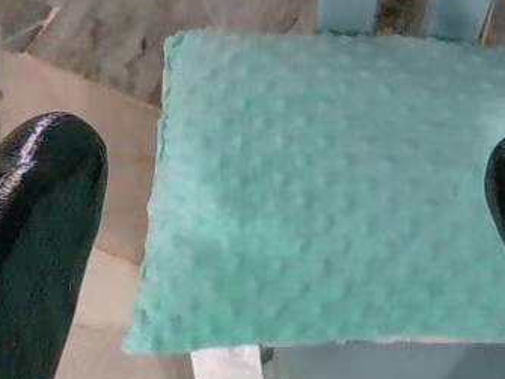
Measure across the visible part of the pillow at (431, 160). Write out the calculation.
Physical span ≈ 21.6 cm
Endpoints: (431, 40), (431, 338)
Span in pixels = 338 − 40 = 298 px
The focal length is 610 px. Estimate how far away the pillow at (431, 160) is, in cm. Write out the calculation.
Distance = focal length × physical span ÷ span in pixels = 610 × 21.6 ÷ 298 = 44.2 cm
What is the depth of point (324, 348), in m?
0.42
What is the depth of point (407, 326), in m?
0.40
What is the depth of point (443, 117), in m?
0.43
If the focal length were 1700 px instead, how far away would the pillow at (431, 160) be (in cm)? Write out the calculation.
Distance = focal length × physical span ÷ span in pixels = 1700 × 21.6 ÷ 298 = 123.2 cm
